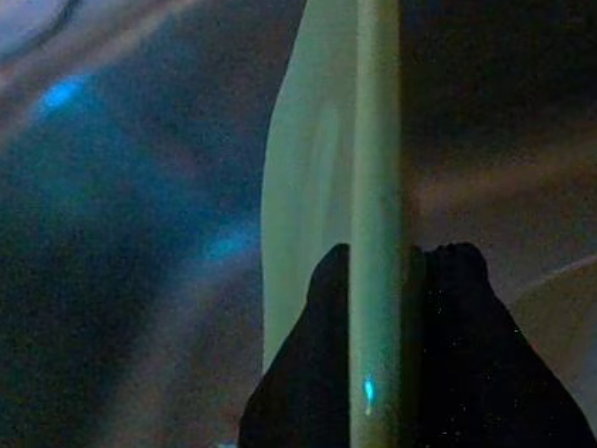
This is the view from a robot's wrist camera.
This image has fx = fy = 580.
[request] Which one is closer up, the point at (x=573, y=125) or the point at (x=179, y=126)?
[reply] the point at (x=573, y=125)
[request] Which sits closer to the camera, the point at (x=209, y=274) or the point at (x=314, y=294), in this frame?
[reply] the point at (x=314, y=294)
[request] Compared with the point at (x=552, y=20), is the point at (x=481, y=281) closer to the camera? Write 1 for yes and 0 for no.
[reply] 1
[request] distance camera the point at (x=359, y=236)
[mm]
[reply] 67 millimetres
